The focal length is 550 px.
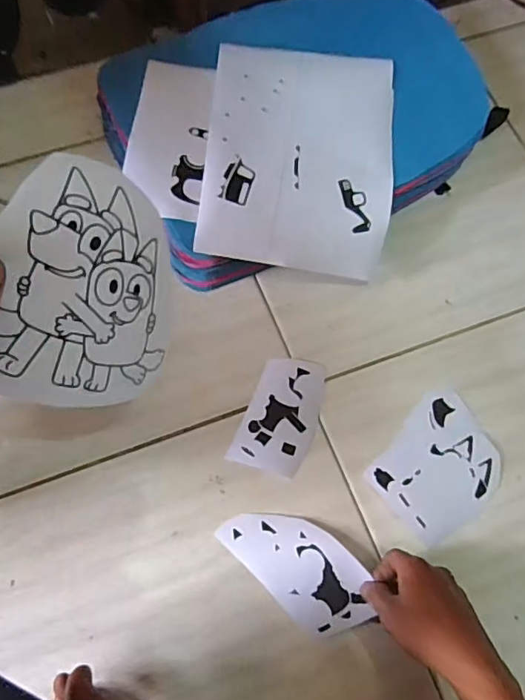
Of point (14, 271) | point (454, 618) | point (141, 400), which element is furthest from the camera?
point (141, 400)

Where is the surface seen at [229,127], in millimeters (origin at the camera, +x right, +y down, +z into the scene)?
(-38, -251, 642)

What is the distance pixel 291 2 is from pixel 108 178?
0.512 metres

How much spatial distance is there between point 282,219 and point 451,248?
21.4cm

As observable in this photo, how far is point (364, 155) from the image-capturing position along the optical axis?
0.639m

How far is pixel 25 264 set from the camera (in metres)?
0.327

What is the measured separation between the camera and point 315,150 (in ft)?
2.090

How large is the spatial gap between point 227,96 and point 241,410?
370 millimetres

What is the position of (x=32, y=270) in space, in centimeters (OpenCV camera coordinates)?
(-14.0, -4.8, 33.1)

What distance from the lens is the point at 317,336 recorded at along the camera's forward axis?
2.050 ft

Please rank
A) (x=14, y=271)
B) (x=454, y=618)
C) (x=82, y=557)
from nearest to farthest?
(x=14, y=271), (x=454, y=618), (x=82, y=557)

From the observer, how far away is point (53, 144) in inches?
27.88

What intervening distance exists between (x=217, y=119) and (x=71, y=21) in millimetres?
230

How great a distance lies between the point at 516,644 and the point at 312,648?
0.649ft

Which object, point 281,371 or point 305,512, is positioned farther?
point 281,371

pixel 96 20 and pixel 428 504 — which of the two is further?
pixel 96 20

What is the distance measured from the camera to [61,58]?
73.2 centimetres

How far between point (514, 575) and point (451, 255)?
0.359 m

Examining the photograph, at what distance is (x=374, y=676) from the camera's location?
1.605 feet

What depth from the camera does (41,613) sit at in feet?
1.602

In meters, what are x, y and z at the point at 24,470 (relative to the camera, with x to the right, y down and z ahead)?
(-0.243, 0.123, 0.538)

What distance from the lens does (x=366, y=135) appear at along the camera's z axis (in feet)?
2.136

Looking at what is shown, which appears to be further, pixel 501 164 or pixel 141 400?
pixel 501 164
